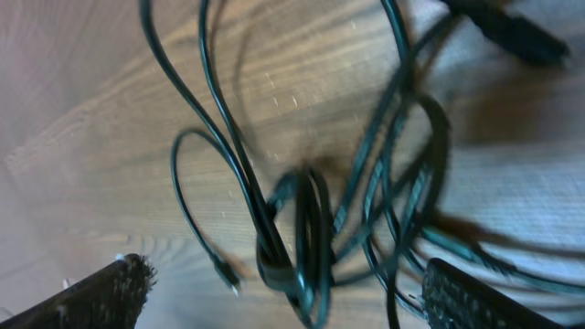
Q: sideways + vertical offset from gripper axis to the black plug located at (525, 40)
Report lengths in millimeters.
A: You'd move 81 millimeters right and 67 millimeters up.
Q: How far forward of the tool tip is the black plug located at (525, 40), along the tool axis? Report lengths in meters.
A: 0.039 meters more.
